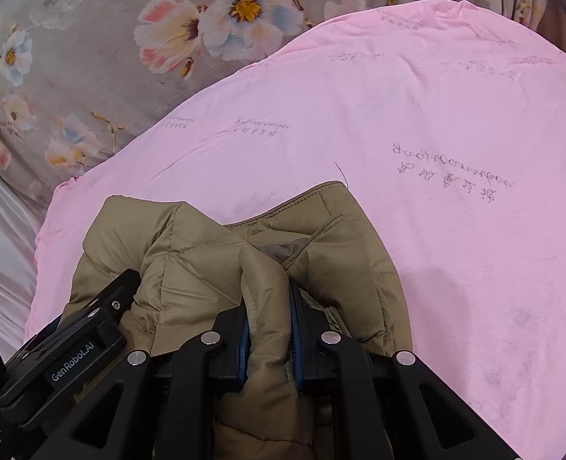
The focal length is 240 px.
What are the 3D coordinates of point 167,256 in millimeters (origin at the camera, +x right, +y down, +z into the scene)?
(-71, 16, 139)

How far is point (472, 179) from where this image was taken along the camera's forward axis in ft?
0.429

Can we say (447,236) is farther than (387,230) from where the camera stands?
No

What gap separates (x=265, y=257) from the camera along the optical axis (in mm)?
121

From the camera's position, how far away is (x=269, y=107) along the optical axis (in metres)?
0.314

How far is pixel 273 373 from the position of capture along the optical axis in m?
0.075

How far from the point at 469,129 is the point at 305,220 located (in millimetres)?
169

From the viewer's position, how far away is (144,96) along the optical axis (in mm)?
472

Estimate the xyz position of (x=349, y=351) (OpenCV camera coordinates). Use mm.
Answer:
(22, 39, 70)

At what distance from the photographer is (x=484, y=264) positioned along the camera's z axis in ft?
0.333

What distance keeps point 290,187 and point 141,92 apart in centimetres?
53.4

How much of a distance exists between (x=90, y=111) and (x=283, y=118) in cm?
57.5

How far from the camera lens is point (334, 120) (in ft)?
0.774

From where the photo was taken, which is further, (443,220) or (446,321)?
(443,220)

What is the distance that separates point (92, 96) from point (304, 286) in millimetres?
688

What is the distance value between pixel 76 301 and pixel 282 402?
0.522ft

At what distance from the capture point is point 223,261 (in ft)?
0.416

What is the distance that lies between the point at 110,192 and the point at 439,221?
1.979 ft

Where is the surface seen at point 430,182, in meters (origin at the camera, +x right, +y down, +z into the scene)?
(0.104, -0.033, 0.147)

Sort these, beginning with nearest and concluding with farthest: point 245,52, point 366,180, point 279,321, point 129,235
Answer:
point 279,321 → point 129,235 → point 366,180 → point 245,52

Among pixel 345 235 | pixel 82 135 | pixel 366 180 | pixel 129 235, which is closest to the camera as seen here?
pixel 345 235

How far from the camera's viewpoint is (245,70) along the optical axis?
0.457 metres
